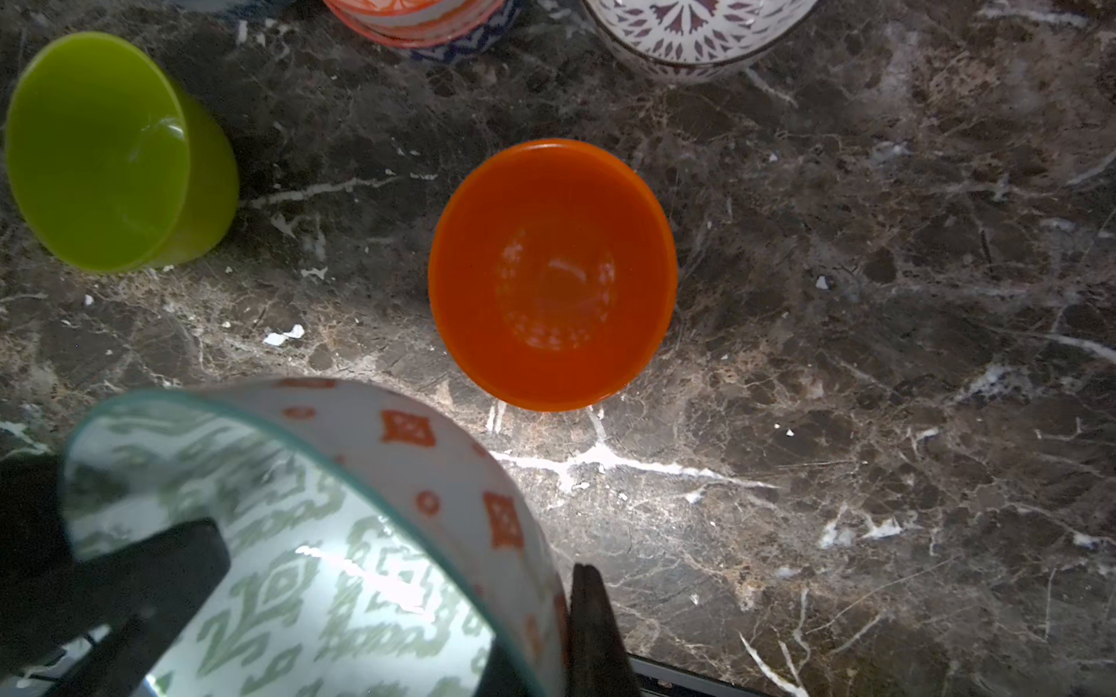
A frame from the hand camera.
Not the length, the width: how wide is the plain orange bowl at pixel [552, 275], in metres? Leave out the unit.
0.111
which one is more distant the lime bowl at pixel [115, 151] or the pale green patterned bowl at pixel [302, 542]
lime bowl
Work out how far the plain orange bowl at pixel [552, 275] is from the camera's viewpoint. In metres, please. Leave out the unit.
0.213
